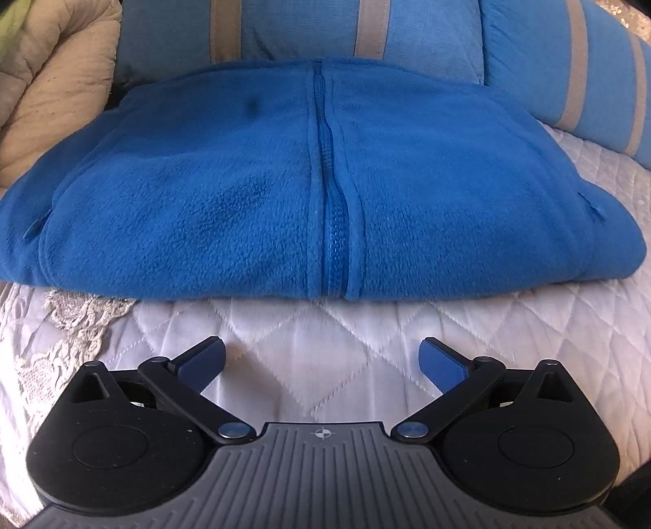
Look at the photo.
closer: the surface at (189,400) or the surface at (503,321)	the surface at (189,400)
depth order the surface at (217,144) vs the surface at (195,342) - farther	the surface at (217,144)
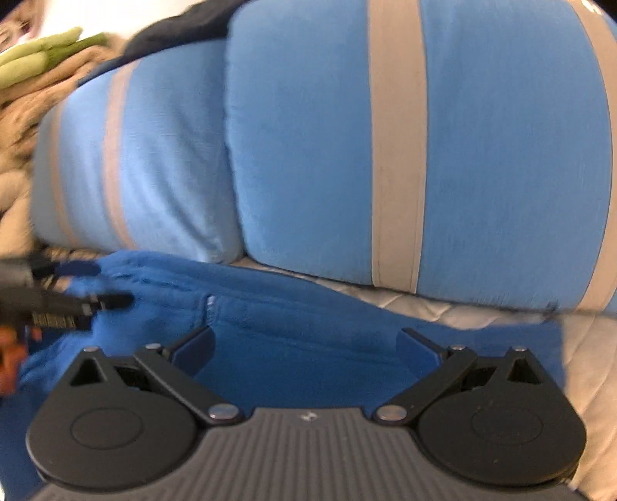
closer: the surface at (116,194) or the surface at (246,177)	the surface at (246,177)
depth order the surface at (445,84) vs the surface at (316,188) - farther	the surface at (316,188)
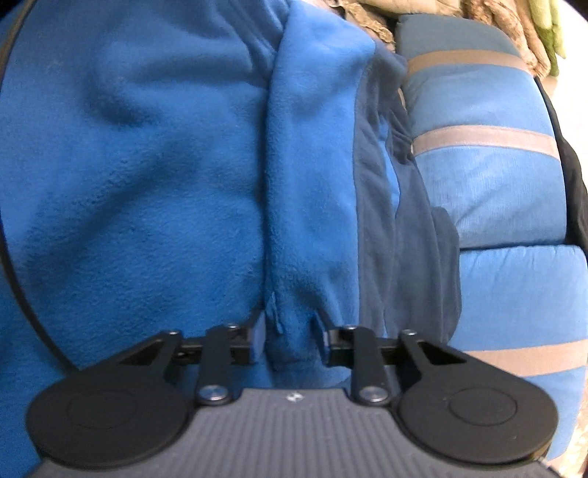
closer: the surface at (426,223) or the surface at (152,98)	the surface at (152,98)
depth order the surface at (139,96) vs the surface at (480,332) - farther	the surface at (480,332)
